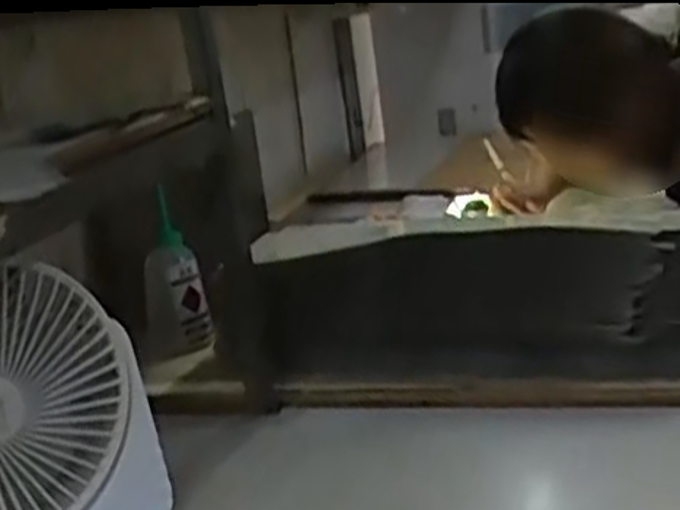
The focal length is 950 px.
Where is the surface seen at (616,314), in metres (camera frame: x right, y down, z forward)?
(0.210, 0.045, 0.722)

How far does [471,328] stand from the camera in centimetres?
78.6

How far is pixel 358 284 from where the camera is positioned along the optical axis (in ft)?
2.679

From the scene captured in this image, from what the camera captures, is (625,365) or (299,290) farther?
(299,290)

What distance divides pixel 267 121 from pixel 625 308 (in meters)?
0.953

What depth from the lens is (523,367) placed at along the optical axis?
0.773m

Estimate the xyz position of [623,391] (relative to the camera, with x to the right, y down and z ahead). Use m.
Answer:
(0.214, 0.103, 0.718)

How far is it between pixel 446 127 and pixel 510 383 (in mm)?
1129

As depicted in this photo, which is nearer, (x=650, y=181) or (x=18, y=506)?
(x=18, y=506)

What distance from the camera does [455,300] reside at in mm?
775

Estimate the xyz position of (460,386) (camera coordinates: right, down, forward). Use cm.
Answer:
(9.5, 10.4, 75.1)

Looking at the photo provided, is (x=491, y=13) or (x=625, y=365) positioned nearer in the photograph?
(x=625, y=365)

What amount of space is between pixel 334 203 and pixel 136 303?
25.41 inches

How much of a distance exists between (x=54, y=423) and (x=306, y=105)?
1192mm

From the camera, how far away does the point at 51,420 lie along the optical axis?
533mm

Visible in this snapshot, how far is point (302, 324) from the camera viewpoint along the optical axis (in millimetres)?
836

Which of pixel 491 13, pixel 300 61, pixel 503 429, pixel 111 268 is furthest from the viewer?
pixel 300 61

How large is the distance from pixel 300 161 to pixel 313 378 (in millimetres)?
799

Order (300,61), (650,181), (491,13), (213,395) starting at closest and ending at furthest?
(213,395), (650,181), (491,13), (300,61)

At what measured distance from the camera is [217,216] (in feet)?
2.354

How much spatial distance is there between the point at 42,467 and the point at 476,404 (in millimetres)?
340

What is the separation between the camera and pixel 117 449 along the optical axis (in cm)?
55.7

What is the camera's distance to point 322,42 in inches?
65.59
